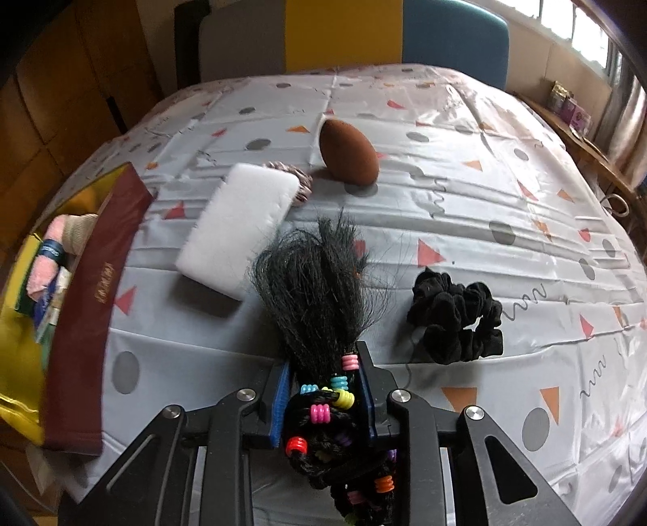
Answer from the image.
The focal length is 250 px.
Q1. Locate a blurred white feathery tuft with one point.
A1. I don't see any blurred white feathery tuft in this image.

Q2. Estimate how far the spot at pixel (172,388) lies from the beaded hair tuft at (319,291) in the physical scene. In inches, please. Tell me briefly.
A2. approx 4 inches

